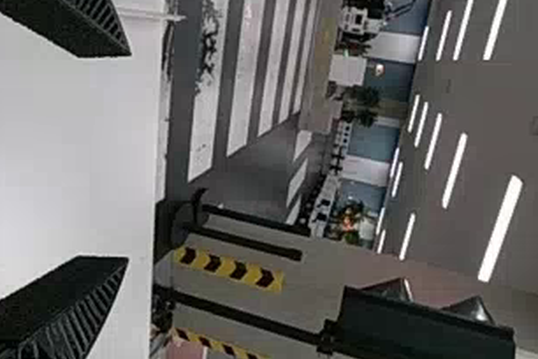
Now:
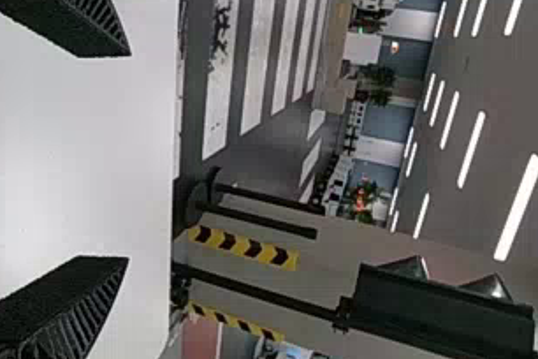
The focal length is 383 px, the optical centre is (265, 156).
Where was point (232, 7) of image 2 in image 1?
[220, 32]
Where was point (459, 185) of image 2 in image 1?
[444, 205]
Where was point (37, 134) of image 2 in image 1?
[20, 170]
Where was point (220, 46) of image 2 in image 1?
[207, 69]
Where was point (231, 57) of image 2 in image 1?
[217, 79]
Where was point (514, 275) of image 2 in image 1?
[494, 297]
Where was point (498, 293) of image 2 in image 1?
[480, 315]
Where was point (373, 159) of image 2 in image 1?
[359, 178]
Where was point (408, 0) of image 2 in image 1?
[392, 24]
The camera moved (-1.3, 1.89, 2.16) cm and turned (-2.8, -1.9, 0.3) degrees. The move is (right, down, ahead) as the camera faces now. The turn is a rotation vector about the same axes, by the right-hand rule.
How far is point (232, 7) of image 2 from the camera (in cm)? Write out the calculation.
Match in image 1: (220, 32)
Lens distortion: small
Corrected for the turn = (220, 32) rotated by (2.8, 1.9, -0.3) degrees = (231, 12)
Shift in y = 12 - 7 = 5 px, too small to triangulate
Depth ≈ 263.7 cm
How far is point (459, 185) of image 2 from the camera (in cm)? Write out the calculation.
Match in image 1: (444, 205)
Lens distortion: small
Corrected for the turn = (444, 205) rotated by (2.8, 1.9, -0.3) degrees = (459, 186)
Shift in y = 186 - 185 = 1 px, too small to triangulate
Depth ≈ 627.5 cm
